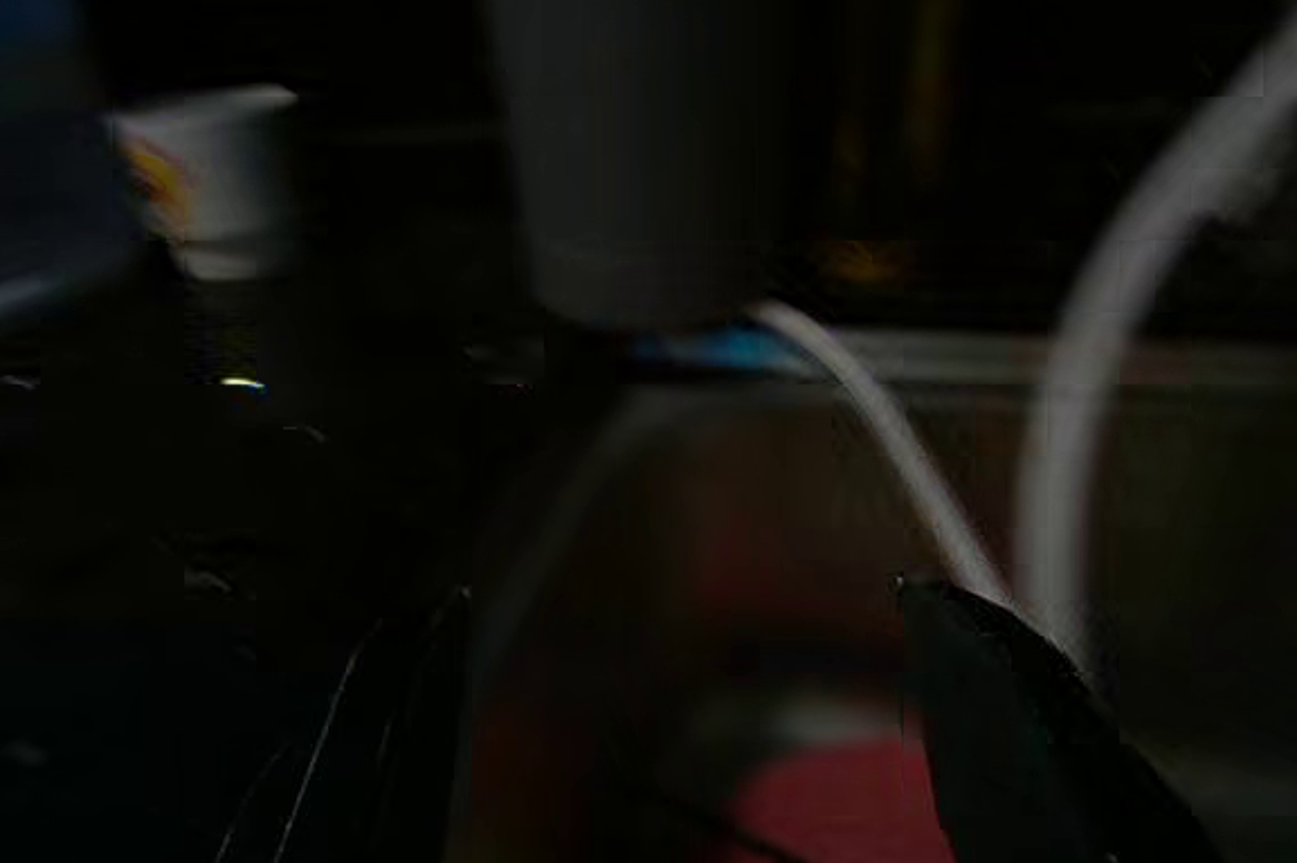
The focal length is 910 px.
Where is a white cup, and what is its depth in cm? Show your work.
Pixel: (207, 153)
Opposite edges: (144, 197), (290, 176)
Size in pixels = √((290 - 144)² + (197 - 176)²) = 148 px
True size ≈ 7.2 cm
Depth = focal length · true size / size in pixels = 910 · 7.2 / 148 = 44.3 cm
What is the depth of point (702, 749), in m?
0.42
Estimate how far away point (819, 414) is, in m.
0.38
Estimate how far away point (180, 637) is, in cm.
22.9
